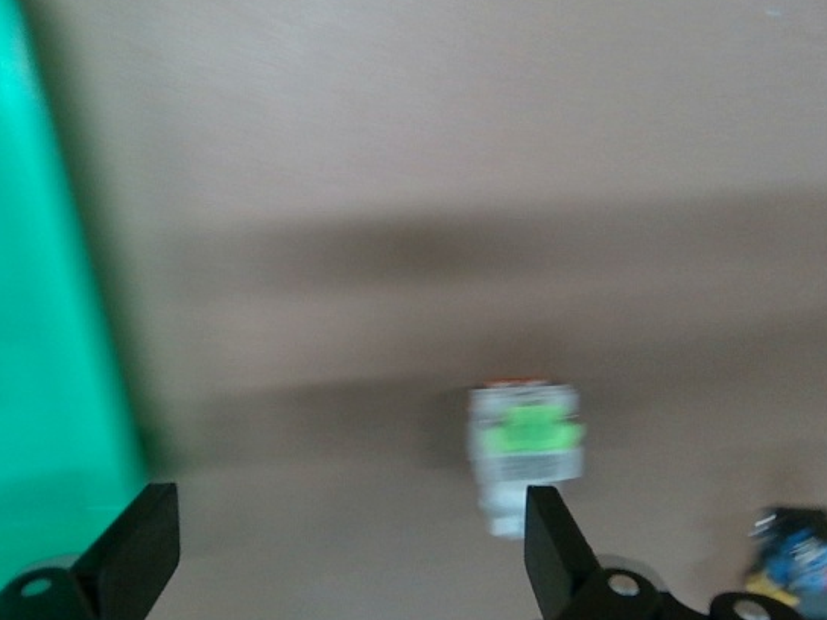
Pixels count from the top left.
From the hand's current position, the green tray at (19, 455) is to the left.
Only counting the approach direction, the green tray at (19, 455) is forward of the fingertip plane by 9.2 cm.
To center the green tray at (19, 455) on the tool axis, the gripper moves 15.4 cm to the left and 2.5 cm down.
